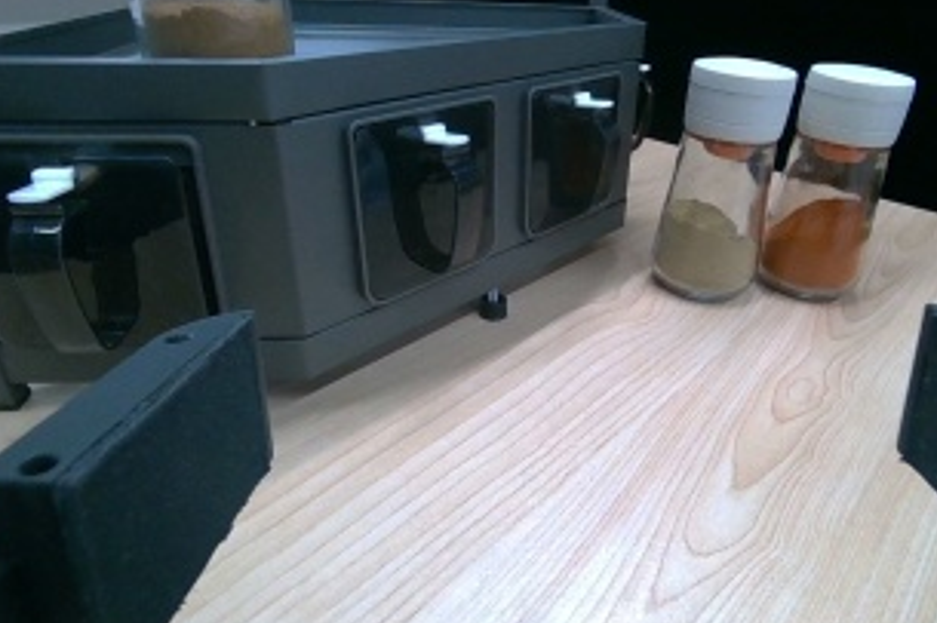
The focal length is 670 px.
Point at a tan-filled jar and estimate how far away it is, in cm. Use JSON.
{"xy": [720, 179], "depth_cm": 41.2}
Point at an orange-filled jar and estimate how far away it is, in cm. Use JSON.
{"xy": [834, 182], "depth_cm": 42.4}
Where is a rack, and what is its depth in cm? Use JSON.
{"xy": [278, 93], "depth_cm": 25.6}
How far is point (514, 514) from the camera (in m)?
0.27
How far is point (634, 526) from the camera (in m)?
0.26
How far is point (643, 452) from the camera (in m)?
0.30
